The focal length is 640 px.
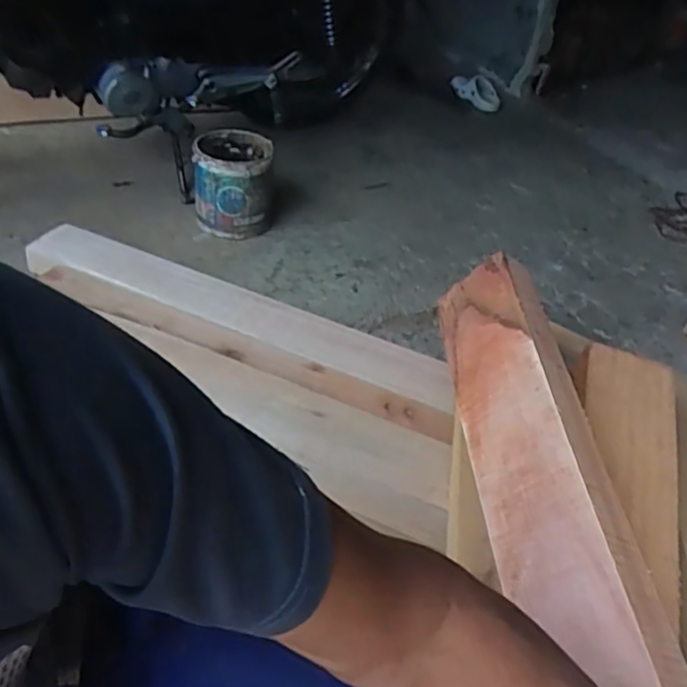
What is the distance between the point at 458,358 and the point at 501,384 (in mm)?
80

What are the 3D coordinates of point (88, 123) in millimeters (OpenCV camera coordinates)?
(-649, -559, 1636)

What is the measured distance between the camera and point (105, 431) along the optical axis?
0.207m

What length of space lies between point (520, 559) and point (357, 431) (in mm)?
381

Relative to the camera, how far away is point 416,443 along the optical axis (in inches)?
37.14

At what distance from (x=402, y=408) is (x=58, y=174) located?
3.791 ft

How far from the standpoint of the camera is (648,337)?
1459mm

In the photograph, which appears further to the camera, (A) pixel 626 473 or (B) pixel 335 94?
(B) pixel 335 94

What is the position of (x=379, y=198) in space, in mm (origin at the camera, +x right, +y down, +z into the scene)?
(96, -389, 1727)

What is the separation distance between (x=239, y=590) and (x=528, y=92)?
2652mm

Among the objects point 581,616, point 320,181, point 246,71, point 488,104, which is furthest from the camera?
point 488,104

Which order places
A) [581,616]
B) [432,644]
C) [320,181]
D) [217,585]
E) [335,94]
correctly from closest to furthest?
[217,585] → [432,644] → [581,616] → [320,181] → [335,94]

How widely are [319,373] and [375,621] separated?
81.8 cm

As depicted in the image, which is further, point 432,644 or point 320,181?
point 320,181

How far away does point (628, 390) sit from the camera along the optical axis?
0.881m

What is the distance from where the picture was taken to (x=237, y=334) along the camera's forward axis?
44.70 inches

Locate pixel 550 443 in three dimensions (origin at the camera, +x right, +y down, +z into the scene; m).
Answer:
(0.204, 0.098, 0.633)

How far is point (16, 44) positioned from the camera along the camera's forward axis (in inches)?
48.53

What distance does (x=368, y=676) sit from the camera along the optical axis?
1.110 feet

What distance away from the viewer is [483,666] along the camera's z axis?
347 millimetres

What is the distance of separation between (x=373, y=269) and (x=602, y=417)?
73.8 centimetres

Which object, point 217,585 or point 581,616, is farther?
point 581,616

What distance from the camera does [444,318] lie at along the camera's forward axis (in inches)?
32.61
